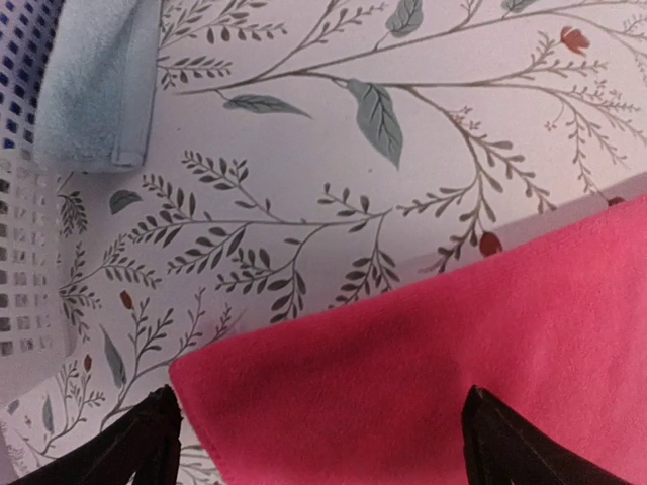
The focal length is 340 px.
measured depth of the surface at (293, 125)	13.0 centimetres.
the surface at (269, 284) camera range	12.6 centimetres.
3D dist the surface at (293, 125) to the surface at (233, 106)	3.1 centimetres.
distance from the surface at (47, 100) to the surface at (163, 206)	8.0 centimetres.
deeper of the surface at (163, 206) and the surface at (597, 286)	The surface at (163, 206).
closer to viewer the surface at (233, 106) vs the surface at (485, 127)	The surface at (485, 127).
